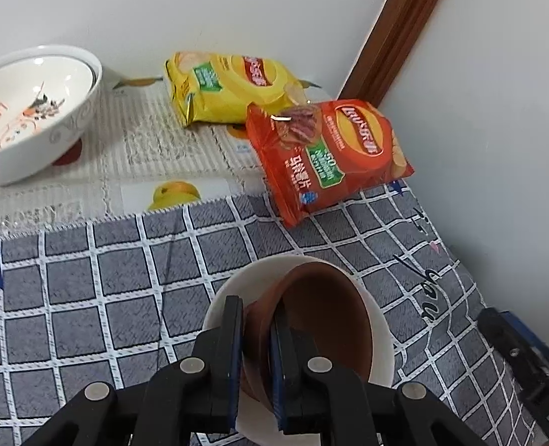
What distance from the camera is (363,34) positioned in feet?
1.488

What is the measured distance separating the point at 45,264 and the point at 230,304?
0.557 feet

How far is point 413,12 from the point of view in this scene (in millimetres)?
384

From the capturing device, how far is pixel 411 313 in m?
0.253

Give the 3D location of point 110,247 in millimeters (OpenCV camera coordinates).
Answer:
(-123, 18, 208)

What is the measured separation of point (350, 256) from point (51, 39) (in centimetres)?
41.7

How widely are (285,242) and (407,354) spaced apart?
0.147 metres

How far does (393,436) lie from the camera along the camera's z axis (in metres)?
0.062

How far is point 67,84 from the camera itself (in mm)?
255

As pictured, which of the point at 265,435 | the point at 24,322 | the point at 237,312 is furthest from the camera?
the point at 24,322

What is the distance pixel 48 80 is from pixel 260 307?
34.9 cm

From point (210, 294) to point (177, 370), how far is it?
0.149m

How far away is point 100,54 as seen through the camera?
298mm

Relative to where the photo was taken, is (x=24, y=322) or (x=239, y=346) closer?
(x=239, y=346)

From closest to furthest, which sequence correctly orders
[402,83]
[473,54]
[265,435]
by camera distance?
[265,435]
[473,54]
[402,83]

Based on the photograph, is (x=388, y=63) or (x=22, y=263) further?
(x=388, y=63)

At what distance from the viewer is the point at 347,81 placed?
21.05 inches

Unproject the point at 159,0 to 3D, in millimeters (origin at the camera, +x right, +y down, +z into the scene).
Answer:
(-132, -270, 280)

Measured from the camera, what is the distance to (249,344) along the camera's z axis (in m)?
0.104

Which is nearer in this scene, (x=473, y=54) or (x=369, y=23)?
(x=473, y=54)

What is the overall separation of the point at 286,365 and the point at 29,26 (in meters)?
0.411

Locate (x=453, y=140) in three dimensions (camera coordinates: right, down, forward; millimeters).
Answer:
(292, -133, 424)

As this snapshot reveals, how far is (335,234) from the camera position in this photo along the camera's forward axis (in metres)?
0.299
